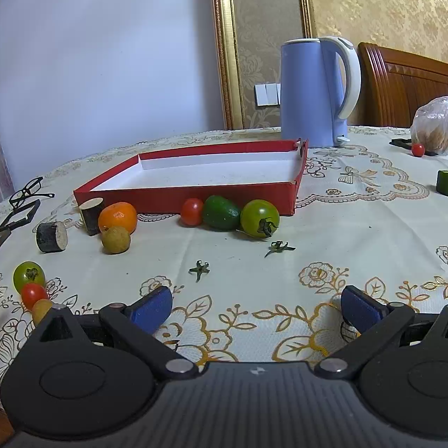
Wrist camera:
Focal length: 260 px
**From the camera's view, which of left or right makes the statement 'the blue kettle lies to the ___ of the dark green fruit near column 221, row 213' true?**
Right.

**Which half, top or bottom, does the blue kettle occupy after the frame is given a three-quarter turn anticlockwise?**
Bottom.

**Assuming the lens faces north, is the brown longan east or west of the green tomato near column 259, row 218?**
West.

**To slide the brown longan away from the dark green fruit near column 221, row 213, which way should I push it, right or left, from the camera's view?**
Left.

